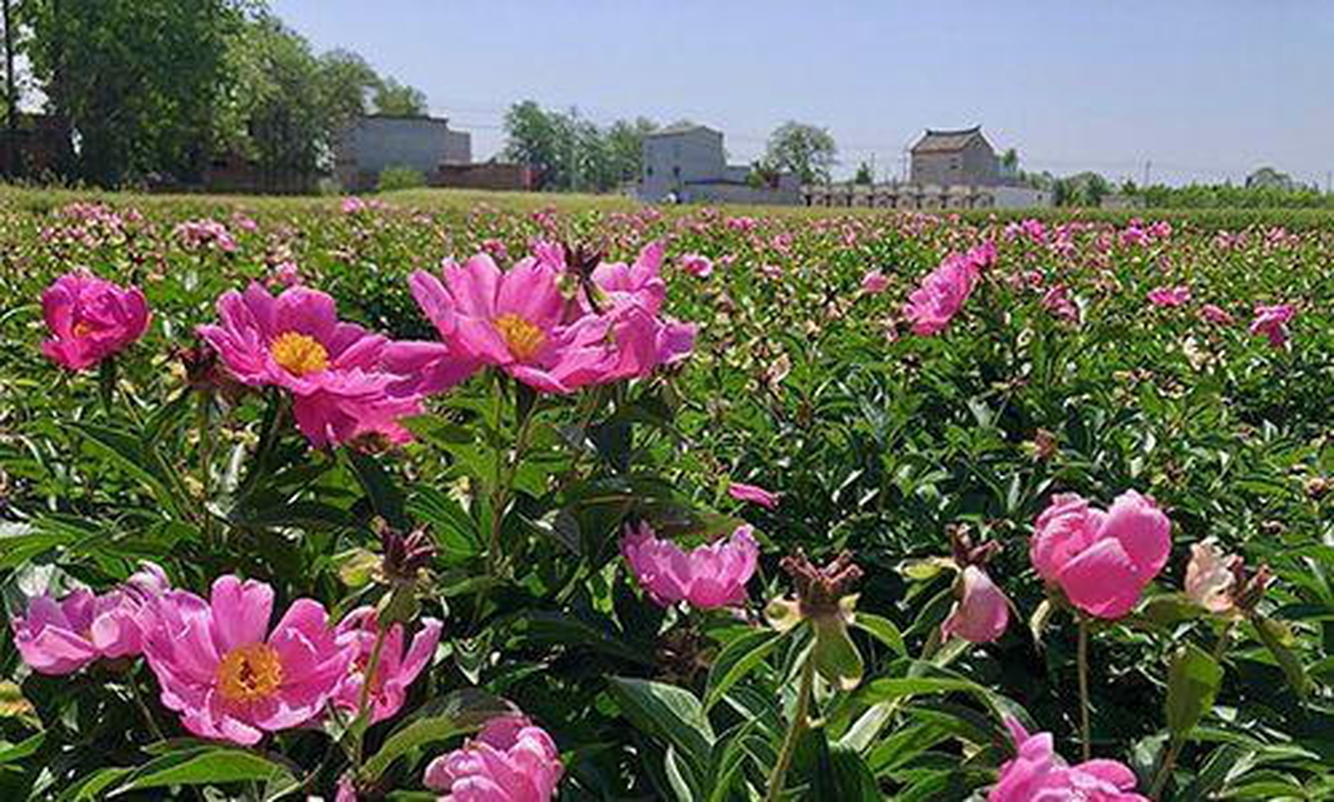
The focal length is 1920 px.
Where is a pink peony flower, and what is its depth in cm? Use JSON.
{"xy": [314, 362], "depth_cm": 99.4}
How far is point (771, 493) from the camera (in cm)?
103.2
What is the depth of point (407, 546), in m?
0.98
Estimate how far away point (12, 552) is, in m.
0.99
